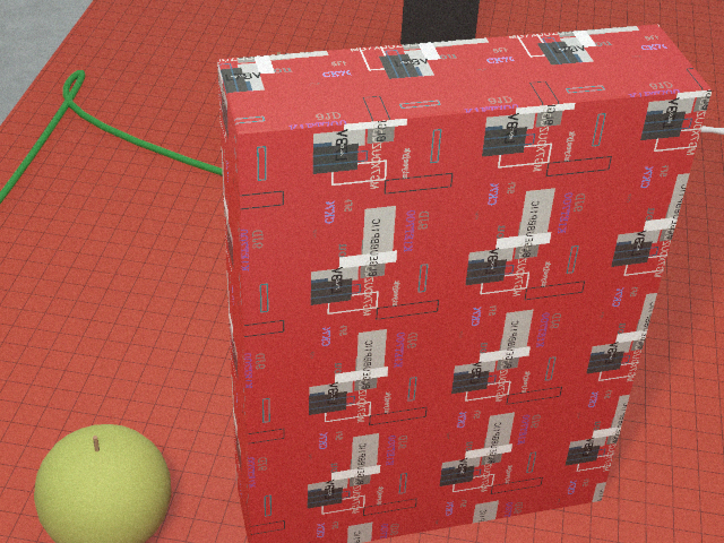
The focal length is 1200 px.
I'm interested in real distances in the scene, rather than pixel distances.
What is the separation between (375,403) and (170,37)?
0.59 metres

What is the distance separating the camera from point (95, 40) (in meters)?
1.08

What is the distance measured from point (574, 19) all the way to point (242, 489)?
66.1cm

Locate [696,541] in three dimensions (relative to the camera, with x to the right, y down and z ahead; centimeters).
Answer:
(19.3, 15.6, 68.4)

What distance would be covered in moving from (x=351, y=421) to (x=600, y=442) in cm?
15.3

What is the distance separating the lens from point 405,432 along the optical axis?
2.036ft

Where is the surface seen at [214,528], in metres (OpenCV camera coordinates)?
(-0.083, 0.146, 0.679)

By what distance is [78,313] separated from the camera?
808mm

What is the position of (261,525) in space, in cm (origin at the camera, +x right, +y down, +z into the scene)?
(-5.4, 13.6, 64.3)

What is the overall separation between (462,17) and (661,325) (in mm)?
346

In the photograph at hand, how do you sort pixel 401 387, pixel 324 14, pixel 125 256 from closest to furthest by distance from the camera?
pixel 401 387, pixel 125 256, pixel 324 14

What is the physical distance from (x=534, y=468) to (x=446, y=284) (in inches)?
6.38

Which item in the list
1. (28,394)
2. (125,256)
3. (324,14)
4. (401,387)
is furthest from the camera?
(324,14)

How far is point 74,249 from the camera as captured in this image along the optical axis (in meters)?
0.86

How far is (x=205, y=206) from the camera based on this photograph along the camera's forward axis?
2.960 ft

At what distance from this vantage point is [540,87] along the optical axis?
51.1cm

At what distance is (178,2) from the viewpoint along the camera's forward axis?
1137mm

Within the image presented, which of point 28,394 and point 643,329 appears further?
point 28,394

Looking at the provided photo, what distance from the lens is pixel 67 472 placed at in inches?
24.64

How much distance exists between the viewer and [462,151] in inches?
20.01

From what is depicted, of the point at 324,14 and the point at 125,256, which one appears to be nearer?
the point at 125,256

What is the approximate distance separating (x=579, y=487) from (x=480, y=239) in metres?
0.21
